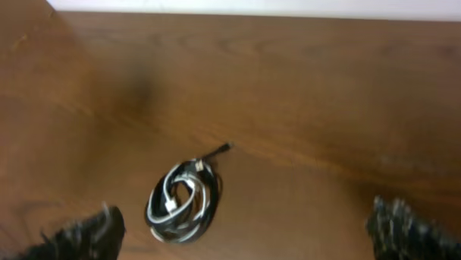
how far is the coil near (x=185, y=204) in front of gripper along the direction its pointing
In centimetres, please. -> 21.4
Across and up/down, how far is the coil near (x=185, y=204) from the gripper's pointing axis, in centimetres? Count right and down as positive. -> (-8.2, 17.1)
